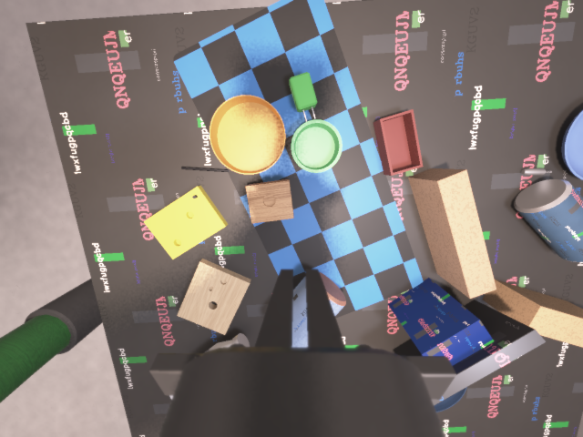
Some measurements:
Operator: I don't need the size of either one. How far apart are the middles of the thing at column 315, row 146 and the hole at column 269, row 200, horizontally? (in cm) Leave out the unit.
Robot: 10.2
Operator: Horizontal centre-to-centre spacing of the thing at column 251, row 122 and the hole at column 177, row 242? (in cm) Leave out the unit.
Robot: 20.2
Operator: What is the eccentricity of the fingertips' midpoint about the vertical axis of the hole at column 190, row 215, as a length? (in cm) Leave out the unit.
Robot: 16.4
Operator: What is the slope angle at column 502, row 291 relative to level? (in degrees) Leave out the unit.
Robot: 90
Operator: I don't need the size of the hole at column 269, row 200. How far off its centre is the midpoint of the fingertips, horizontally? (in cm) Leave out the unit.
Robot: 3.5
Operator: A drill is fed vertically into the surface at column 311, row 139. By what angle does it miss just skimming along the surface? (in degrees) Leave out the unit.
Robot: 90
